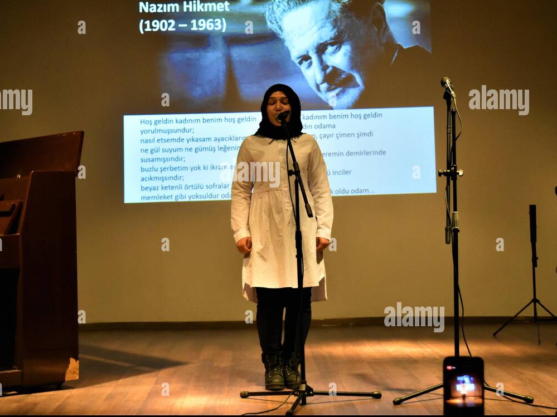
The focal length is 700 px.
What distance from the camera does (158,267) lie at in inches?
250

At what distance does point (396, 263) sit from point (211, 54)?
2.55m

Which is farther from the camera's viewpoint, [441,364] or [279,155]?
[441,364]

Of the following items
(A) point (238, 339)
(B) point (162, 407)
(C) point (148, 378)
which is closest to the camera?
(B) point (162, 407)

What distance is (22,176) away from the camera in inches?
165

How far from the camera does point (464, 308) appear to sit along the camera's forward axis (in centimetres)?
654

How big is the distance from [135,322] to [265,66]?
262 cm

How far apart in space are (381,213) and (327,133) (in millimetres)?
879

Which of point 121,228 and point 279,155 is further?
point 121,228

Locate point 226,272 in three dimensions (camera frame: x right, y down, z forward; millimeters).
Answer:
(-480, 586, 6354)

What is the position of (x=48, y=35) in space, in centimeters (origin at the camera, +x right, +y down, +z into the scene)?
(-213, -161, 634)

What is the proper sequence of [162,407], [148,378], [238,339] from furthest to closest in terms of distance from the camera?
1. [238,339]
2. [148,378]
3. [162,407]

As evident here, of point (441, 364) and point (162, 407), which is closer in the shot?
point (162, 407)

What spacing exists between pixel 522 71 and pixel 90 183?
410 cm

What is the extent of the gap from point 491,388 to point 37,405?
230 cm

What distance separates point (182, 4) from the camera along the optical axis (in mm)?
6330

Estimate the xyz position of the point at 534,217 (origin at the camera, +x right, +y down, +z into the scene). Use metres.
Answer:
(2.15, 0.08, 5.94)

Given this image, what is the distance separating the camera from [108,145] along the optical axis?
635 cm

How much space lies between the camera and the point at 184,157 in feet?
20.5

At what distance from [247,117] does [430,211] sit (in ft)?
6.16

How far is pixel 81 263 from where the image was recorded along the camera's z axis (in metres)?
6.33

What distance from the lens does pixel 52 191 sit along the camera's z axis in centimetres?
393

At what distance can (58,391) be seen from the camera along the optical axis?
3.89 meters
